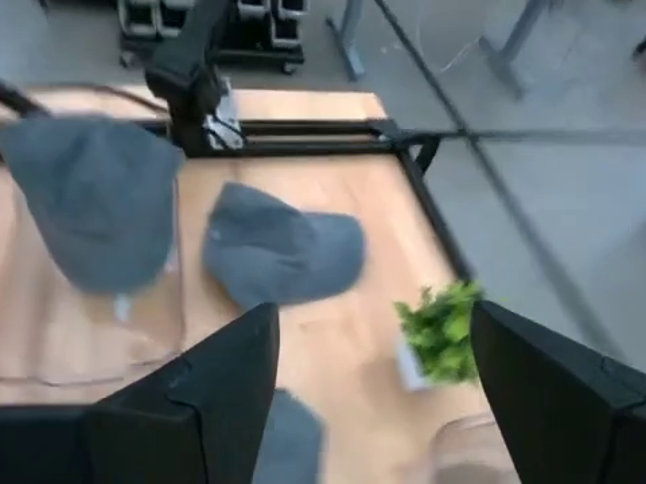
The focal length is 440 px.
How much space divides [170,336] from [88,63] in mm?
2078

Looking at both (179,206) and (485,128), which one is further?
(485,128)

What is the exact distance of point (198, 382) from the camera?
0.065 m

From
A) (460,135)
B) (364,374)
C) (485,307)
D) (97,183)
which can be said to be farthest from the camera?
(460,135)

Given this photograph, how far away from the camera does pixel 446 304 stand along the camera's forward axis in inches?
18.05

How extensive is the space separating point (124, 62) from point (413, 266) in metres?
2.088

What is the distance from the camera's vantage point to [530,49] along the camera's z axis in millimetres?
3419

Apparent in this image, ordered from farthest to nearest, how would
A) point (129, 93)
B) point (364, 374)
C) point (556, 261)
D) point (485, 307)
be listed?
point (556, 261) → point (129, 93) → point (364, 374) → point (485, 307)

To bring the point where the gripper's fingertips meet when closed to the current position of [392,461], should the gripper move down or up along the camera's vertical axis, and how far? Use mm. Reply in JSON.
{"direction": "down", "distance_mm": 227}

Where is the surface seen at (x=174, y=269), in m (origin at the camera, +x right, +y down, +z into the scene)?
(-0.196, 0.037, 0.576)

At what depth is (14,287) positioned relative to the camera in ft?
1.693

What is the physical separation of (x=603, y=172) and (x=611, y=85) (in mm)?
1254

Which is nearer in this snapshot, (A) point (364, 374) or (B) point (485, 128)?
(A) point (364, 374)

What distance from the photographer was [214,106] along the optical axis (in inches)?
25.74

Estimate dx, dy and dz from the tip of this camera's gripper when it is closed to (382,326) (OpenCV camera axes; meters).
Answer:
(0.069, 0.094, 0.476)

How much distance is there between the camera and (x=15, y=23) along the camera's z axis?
2.162m

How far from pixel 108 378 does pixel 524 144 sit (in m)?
2.637

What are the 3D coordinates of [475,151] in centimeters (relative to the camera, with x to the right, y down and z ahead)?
(85.2, -50.5, 240.6)

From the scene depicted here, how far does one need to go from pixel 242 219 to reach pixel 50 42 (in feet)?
7.149

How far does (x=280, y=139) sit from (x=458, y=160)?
1772 millimetres

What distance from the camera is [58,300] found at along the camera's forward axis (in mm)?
517

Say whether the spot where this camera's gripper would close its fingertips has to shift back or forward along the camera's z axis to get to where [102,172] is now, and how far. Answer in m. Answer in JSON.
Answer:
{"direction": "forward", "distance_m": 0.315}

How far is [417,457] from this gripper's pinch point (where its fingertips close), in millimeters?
453

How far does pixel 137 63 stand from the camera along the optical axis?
217.7 centimetres

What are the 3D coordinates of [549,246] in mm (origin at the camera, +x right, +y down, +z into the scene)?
(1087, 23, 2055)

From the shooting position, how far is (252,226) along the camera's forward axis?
1.937 ft

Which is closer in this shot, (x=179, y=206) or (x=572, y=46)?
(x=179, y=206)
